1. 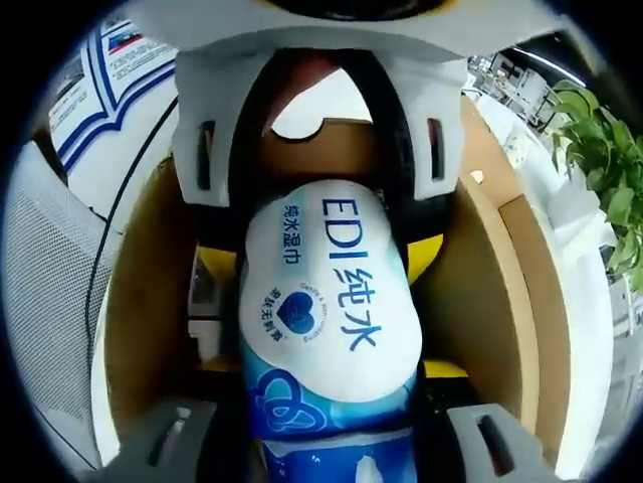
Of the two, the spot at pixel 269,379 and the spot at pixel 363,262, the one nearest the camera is the spot at pixel 269,379.
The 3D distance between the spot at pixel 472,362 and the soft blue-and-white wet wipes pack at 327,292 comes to 8.0 cm.
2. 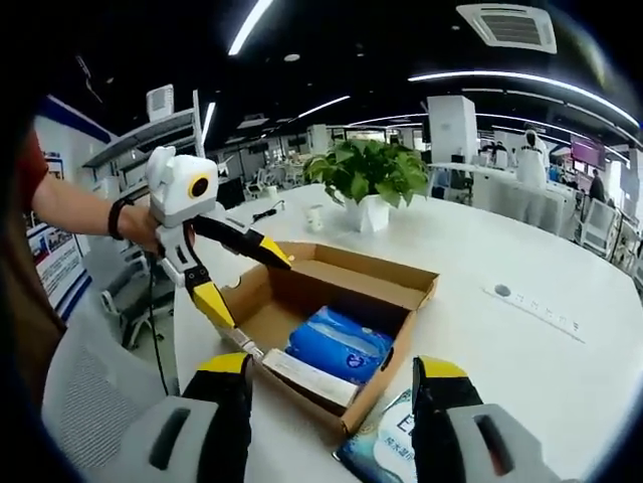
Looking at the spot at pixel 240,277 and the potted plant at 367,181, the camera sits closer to the spot at pixel 240,277.
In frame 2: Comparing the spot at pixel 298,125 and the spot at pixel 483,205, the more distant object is the spot at pixel 298,125.
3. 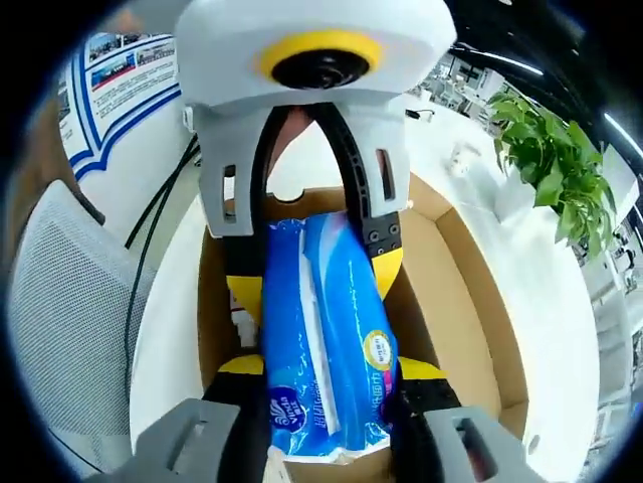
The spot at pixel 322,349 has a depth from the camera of 8.0 cm.
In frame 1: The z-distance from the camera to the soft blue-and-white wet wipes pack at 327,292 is 7.6 cm.
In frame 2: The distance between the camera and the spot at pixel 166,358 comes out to 115.5 cm.
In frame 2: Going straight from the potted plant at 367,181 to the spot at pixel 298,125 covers 676.9 cm.
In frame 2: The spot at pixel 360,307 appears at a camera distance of 28.8 cm.
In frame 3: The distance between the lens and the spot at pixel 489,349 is 19.4 cm.
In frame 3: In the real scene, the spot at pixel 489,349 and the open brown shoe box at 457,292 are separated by 9.5 cm, point to point.
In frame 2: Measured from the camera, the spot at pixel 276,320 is 37.4 cm away.
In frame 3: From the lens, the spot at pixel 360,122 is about 7.5 cm away.
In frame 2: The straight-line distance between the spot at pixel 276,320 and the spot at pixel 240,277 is 10.4 cm.
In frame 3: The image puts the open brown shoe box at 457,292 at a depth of 20.9 cm.
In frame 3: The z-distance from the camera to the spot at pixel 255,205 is 9.0 cm.
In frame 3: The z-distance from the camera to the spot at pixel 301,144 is 40.3 cm.
